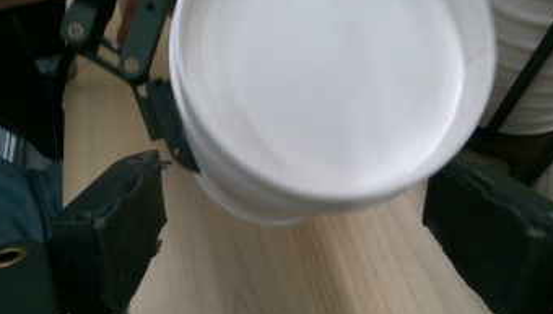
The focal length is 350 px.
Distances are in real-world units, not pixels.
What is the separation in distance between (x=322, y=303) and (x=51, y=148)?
371mm

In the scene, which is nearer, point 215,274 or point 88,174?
point 215,274

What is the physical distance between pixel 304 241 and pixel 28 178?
26.7 centimetres

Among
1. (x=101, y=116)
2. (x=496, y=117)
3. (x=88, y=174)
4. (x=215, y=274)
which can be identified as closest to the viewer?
(x=496, y=117)

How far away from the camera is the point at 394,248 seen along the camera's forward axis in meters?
0.218

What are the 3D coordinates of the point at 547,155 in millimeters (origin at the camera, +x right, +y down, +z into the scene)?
(134, -1, 178)

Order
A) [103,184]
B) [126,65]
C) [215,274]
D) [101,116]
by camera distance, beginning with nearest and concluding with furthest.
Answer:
[103,184]
[126,65]
[215,274]
[101,116]

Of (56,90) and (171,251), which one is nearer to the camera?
(171,251)

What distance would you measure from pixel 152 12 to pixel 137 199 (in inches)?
3.63

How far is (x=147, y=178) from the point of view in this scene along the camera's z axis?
0.081 metres

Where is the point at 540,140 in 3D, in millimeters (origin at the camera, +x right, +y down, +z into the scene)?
(160, -10, 218)

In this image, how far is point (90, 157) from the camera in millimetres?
308

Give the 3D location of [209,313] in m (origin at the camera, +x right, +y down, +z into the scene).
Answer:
(-0.043, 0.099, 0.223)

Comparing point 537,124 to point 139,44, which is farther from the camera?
point 537,124

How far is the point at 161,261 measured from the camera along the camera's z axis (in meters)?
0.246

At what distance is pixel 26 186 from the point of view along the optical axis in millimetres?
301

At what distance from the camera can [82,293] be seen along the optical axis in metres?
0.066

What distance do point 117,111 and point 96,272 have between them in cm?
29.3

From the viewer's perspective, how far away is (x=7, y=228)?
0.253m

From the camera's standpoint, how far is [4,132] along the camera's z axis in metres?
1.207

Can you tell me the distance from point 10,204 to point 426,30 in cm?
32.5

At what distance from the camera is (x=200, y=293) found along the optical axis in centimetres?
23.0

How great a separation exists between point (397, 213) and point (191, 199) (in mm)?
146
